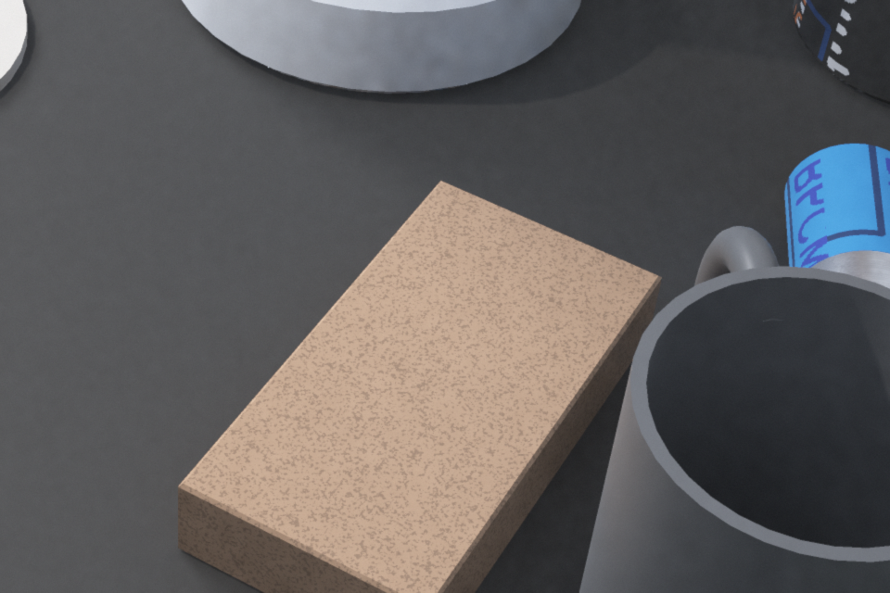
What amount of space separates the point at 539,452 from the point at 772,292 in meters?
0.069

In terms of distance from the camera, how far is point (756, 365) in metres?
0.417

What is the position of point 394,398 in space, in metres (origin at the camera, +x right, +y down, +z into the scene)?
(-0.011, 0.023, 0.448)

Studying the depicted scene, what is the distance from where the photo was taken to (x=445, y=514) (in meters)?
0.427

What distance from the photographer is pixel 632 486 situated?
37.6cm

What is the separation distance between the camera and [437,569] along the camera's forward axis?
1.367ft

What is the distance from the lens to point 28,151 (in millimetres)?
527

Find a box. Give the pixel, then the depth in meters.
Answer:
(420,410), 0.447 meters

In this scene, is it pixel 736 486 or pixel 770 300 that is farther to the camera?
pixel 736 486

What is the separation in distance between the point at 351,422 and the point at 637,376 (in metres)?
0.087

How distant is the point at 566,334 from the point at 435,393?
0.037m

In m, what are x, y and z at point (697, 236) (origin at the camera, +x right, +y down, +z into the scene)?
(0.066, -0.016, 0.527)

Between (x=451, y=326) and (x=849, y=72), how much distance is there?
168mm

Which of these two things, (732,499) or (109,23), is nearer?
(732,499)

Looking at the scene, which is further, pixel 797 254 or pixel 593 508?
pixel 797 254

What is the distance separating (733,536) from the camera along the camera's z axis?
0.355m

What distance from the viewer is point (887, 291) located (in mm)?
399

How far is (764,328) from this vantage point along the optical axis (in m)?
0.409
